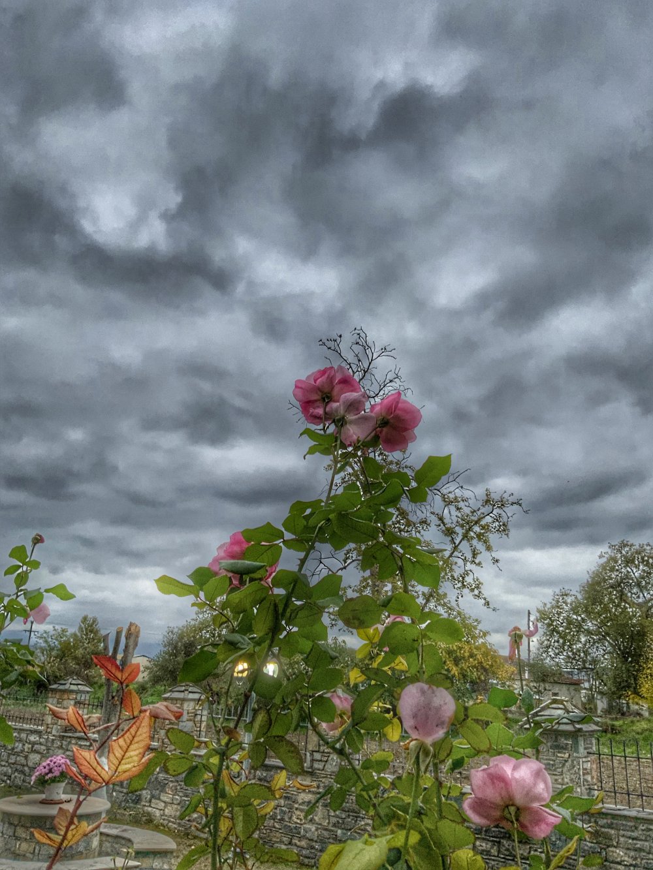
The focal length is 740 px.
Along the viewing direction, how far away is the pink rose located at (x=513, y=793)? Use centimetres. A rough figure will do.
72 cm
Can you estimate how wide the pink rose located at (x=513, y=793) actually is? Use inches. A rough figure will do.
4 in
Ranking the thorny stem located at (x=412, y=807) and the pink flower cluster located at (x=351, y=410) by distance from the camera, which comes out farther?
the pink flower cluster
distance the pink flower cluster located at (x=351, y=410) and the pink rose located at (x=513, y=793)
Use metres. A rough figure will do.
0.41 m
